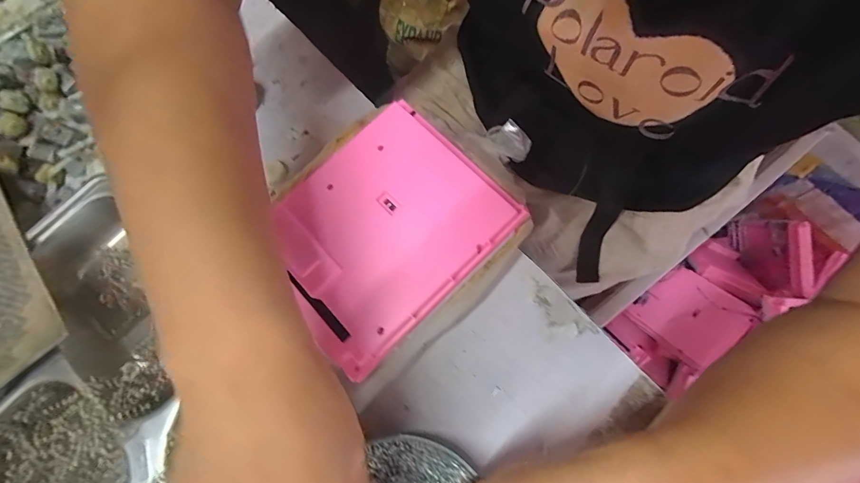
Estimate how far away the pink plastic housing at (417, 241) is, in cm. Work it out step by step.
Edges: (309, 329), (479, 167)
Real span ≈ 15.5 cm
Apparent span = √((479 - 309)² + (329 - 167)²) = 235 px
Focal length ≈ 380 px
Distance = focal length × real span / apparent span = 380 × 15.5 / 235 = 25.1 cm
